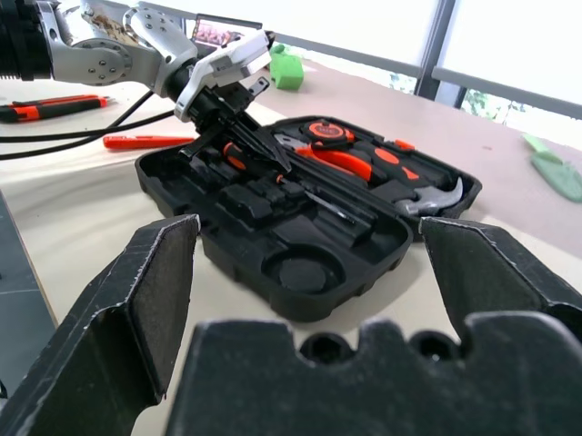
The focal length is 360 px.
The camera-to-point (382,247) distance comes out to 30 cm.
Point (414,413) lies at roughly 4 cm from the camera.
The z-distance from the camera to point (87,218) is 30 cm.
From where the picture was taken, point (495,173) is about 49 cm away.
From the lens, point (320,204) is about 33 cm away.
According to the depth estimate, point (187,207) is 30 cm from the camera.
